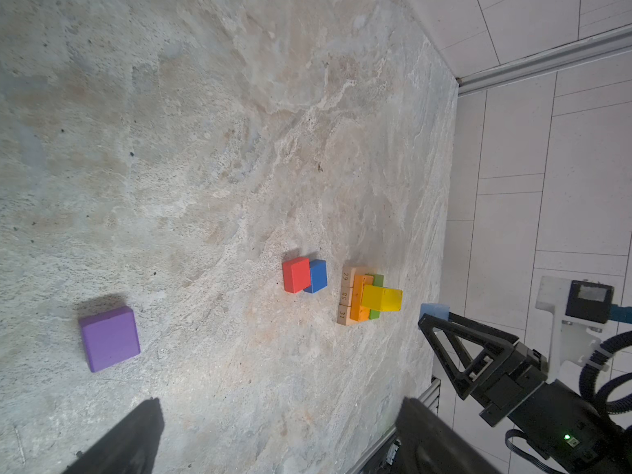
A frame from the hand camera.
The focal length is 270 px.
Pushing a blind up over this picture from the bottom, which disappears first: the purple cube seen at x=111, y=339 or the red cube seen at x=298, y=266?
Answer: the purple cube
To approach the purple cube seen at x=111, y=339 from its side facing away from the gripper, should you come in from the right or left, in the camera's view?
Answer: left
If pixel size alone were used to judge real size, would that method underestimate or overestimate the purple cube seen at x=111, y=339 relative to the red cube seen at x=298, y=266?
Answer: overestimate
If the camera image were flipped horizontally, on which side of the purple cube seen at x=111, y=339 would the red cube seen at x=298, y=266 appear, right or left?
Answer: left
